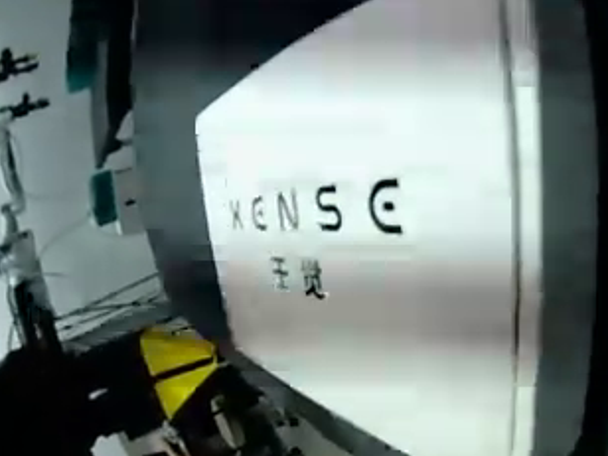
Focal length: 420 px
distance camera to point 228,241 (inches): 8.7
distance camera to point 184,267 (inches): 19.7
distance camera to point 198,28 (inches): 13.7
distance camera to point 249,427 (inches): 90.2
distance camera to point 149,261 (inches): 115.6
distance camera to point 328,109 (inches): 4.8
